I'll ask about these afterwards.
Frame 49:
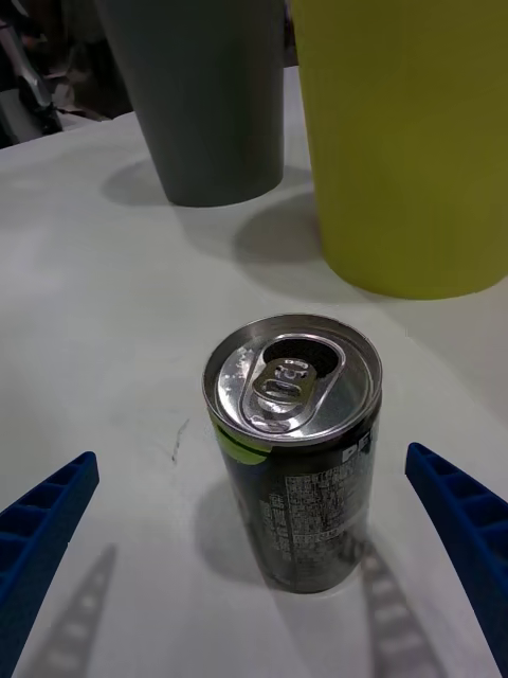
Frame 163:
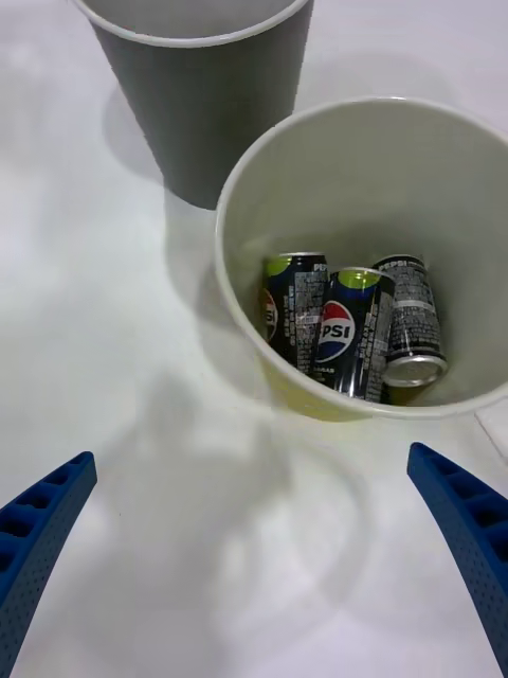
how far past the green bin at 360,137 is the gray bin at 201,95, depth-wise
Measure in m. 0.048
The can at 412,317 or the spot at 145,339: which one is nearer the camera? can at 412,317
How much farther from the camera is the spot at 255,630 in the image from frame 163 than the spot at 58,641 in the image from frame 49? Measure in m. 0.205
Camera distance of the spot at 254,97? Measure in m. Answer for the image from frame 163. 0.352
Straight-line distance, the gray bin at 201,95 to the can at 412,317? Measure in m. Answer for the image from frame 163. 0.247
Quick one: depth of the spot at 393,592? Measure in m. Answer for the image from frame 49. 0.163
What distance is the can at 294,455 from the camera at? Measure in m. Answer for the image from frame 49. 0.107
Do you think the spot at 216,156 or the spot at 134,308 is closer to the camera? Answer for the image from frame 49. spot at 134,308
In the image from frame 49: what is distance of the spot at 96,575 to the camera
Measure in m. 0.181
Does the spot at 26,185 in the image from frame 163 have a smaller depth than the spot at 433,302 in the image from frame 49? no
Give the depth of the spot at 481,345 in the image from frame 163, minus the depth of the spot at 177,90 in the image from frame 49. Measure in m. -0.105
